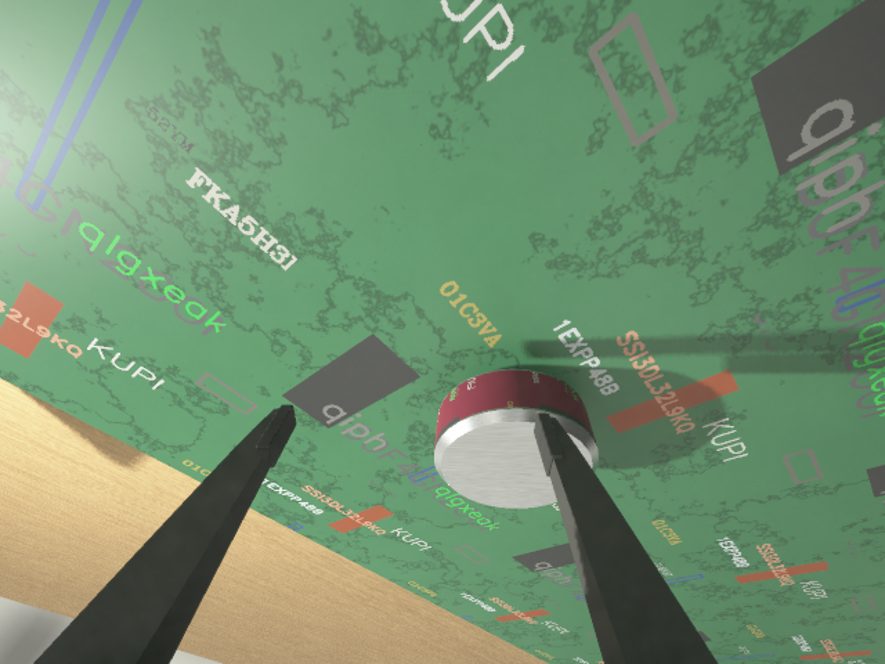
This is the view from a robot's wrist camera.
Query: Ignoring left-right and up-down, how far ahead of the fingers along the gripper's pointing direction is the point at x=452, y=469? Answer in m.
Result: 0.018
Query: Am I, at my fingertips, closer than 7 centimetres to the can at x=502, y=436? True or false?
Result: True
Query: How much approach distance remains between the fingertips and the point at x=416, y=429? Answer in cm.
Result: 5.7
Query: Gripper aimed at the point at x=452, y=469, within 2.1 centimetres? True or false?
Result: False
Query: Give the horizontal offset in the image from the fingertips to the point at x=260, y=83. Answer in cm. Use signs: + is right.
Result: -5.1
